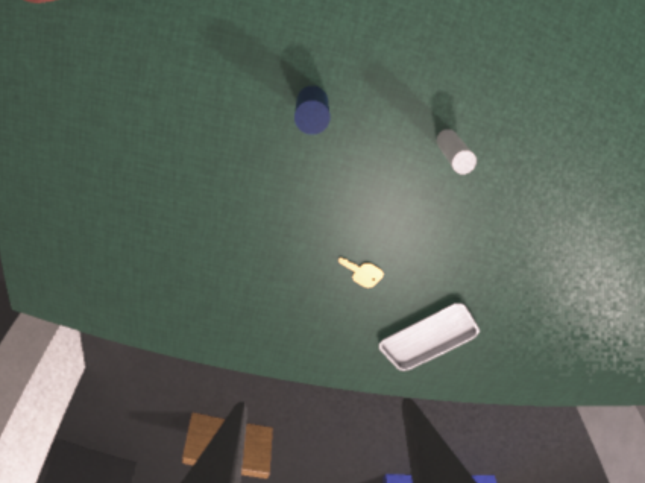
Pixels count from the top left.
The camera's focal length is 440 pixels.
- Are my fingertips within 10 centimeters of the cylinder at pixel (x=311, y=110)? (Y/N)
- N
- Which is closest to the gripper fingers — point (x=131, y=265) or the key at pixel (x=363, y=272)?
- Pretty sure it's the key at pixel (x=363, y=272).
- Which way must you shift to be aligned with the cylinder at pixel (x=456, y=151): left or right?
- For the cylinder at pixel (x=456, y=151), it's right.
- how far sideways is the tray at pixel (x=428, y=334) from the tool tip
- Roughly 14.1 centimeters right.
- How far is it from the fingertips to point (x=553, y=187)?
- Approximately 41.0 centimeters.
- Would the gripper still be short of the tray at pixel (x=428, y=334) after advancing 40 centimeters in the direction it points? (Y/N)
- N
